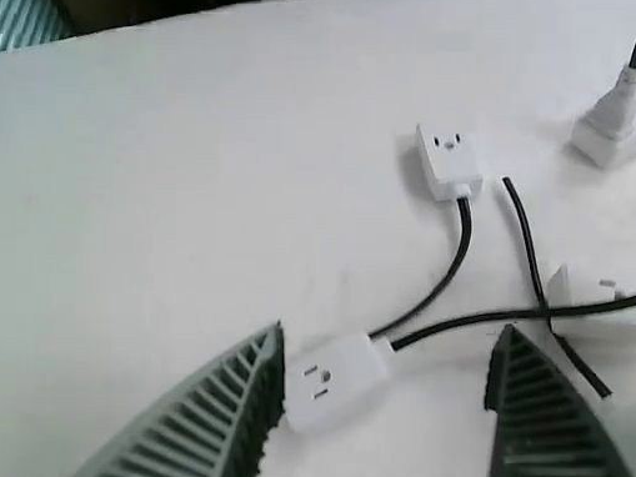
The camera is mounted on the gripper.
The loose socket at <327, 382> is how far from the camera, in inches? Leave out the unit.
10.6
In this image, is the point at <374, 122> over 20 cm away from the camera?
Yes.
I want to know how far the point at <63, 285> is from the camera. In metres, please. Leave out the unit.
0.347
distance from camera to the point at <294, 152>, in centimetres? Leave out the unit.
37.5
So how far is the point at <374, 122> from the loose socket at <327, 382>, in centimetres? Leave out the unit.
18.4
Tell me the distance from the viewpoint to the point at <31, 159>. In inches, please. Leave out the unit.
16.7
